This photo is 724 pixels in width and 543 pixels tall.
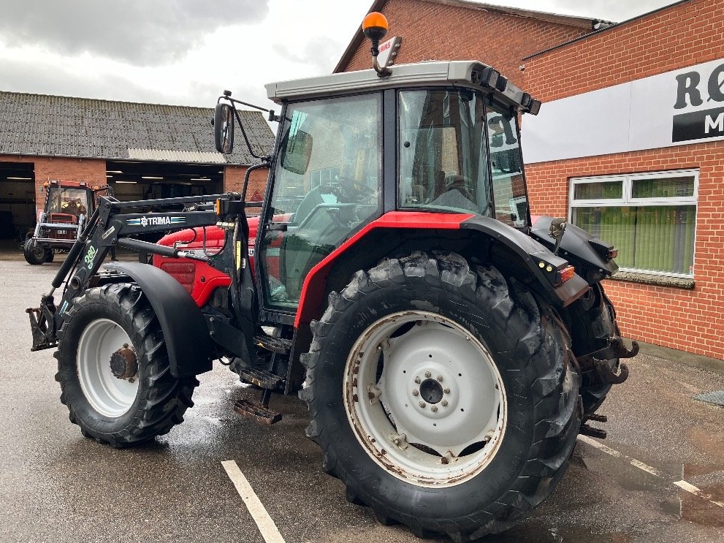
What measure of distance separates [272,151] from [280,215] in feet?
1.33

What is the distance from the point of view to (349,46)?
17876mm

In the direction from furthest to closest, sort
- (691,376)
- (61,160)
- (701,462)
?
(61,160)
(691,376)
(701,462)

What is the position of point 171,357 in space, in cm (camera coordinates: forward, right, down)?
(372, -122, 55)

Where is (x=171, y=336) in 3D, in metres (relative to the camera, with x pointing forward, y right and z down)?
(3.73, -1.22, 0.42)

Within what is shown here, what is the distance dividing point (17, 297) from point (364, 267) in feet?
33.1

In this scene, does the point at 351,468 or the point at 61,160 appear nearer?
the point at 351,468

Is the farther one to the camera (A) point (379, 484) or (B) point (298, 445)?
(B) point (298, 445)

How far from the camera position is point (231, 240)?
3.99 m

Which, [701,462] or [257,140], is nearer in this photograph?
[701,462]

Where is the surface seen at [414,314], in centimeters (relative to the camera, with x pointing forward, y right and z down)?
(287, 26, 21)

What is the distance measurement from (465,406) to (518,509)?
539 millimetres

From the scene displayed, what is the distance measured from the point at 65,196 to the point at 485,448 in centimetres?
1887

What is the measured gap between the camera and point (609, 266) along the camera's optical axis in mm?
3962

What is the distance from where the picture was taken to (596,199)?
7879 mm

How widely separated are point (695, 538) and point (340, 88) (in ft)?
9.96

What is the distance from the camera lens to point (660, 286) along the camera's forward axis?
7016mm

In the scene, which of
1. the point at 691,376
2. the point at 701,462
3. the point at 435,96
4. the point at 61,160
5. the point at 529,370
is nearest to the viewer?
the point at 529,370

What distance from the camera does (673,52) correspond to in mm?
6706

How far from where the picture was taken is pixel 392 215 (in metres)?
3.06

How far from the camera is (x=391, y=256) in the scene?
322 centimetres

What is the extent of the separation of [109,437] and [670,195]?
21.3ft

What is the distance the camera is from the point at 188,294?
3.92 m
